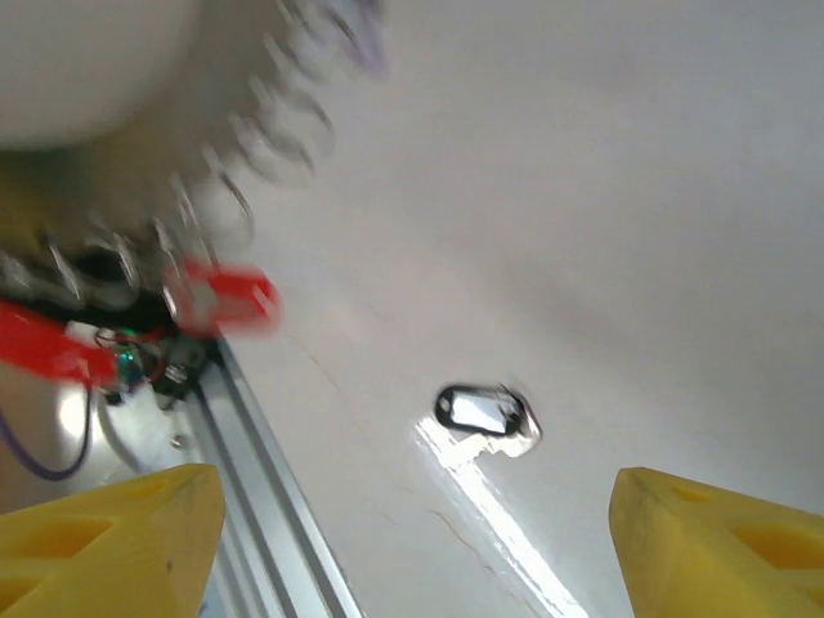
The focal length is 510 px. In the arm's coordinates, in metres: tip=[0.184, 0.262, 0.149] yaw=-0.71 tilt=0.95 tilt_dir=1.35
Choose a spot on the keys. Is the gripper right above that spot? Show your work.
Keys: at (222, 295)
Where the gripper would land: (602, 486)
Error right in the picture ≈ -0.073 m
Error up in the picture ≈ 0.054 m
Picture right, in the arm's axes = (cos(yaw), sin(yaw)) = (cos(-0.71), sin(-0.71)) = (0.758, -0.652)
Picture up, in the arm's axes = (-sin(yaw), cos(yaw)) = (0.652, 0.758)
Move = error right * picture right + error up * picture up = -0.073 * (0.758, -0.652) + 0.054 * (0.652, 0.758) = (-0.020, 0.089) m
Goal = tip + move = (0.184, 0.262) + (-0.020, 0.089) = (0.164, 0.351) m
Length of the move = sqrt((-0.020)^2 + 0.089^2) = 0.091 m
Lined up (within 0.02 m)? 0.091 >= 0.02, so no
